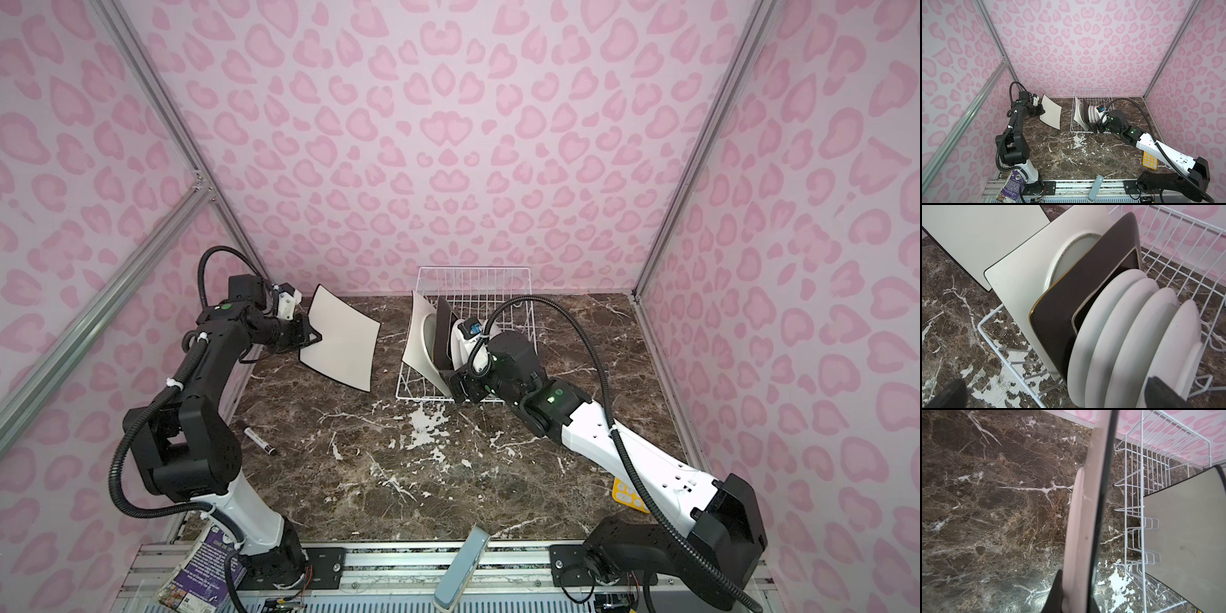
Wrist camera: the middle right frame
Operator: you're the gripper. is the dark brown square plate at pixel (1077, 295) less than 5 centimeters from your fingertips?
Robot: no
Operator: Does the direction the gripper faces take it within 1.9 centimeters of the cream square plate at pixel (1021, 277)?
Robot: no
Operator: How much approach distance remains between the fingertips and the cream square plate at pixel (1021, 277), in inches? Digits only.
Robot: 4.9
